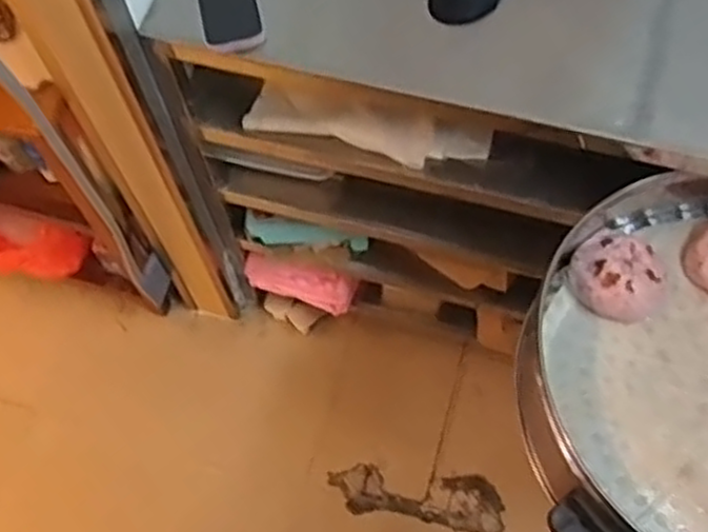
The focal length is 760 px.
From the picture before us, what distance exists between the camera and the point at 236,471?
61.95 inches

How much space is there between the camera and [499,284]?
1308 mm

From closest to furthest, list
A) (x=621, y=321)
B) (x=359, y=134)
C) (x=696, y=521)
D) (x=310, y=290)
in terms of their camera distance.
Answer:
(x=696, y=521) → (x=621, y=321) → (x=359, y=134) → (x=310, y=290)

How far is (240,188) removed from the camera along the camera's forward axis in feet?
4.270

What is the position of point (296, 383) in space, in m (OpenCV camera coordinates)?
(-0.125, 0.253, 1.605)

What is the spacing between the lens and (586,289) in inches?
36.45

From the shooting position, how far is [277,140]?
44.34 inches

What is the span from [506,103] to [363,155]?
0.218 metres

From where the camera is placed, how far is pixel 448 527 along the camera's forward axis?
148.7cm

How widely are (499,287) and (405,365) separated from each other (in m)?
0.368

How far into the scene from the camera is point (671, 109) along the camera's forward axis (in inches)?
43.97

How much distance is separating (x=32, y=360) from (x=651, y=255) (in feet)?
4.581

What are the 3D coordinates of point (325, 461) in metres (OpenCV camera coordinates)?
(-0.060, 0.409, 1.558)

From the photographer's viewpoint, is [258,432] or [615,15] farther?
[258,432]

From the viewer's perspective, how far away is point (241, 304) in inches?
66.38

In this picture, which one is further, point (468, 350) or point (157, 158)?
point (468, 350)

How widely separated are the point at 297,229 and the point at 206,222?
16.1 centimetres

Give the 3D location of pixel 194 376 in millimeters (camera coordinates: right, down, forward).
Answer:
(-359, 249, 1684)

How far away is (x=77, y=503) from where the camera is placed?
5.238 feet

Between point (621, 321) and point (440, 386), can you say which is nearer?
point (621, 321)

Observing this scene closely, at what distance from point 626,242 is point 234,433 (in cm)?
97.3

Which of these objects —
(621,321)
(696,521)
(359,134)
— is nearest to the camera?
(696,521)

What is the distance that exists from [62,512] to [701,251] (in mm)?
1346
